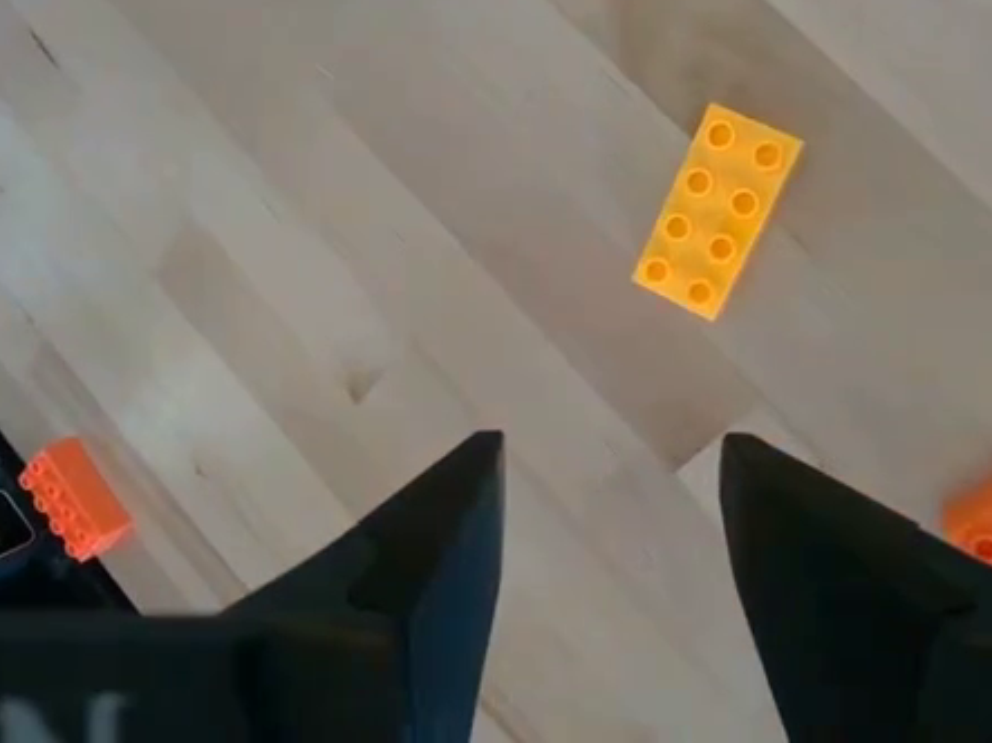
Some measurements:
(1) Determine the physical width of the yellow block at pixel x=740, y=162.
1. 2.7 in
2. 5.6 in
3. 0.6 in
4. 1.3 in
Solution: 4.
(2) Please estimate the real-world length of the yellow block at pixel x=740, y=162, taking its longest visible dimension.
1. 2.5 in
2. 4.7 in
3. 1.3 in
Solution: 1.
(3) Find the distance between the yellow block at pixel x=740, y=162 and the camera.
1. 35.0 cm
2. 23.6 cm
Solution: 2.
